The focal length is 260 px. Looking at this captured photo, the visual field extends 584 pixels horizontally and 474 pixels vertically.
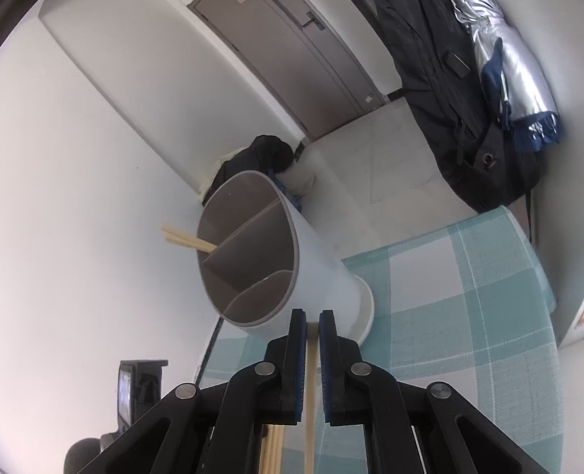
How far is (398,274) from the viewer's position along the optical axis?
26.0 cm

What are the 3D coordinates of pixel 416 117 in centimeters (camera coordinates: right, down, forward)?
(17.6, -17.8, 31.6)

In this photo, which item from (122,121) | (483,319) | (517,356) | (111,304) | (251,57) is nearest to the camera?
(517,356)

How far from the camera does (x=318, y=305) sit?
0.194 metres

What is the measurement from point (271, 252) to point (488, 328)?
0.201 m

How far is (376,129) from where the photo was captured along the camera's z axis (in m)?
1.722

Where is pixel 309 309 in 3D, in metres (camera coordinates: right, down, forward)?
(0.013, 0.055, 0.191)

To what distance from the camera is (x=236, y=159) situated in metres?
1.171

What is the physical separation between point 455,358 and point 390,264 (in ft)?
0.452

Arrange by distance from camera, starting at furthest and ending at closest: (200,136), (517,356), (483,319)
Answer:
(200,136), (483,319), (517,356)

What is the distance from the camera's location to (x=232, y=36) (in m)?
1.850

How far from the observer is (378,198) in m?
1.128

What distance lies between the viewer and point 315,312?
0.194 metres

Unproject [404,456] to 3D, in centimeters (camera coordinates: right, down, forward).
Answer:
(2.5, 5.1, 3.9)

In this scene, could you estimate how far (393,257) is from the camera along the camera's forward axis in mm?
281

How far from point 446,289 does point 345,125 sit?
7.774ft

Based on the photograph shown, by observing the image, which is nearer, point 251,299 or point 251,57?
point 251,299

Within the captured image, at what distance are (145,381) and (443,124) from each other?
446mm

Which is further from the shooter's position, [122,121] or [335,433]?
[122,121]

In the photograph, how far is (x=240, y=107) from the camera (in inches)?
75.28

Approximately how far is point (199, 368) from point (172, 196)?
83.9cm

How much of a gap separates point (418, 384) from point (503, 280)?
117 mm

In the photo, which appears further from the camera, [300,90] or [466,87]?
[300,90]
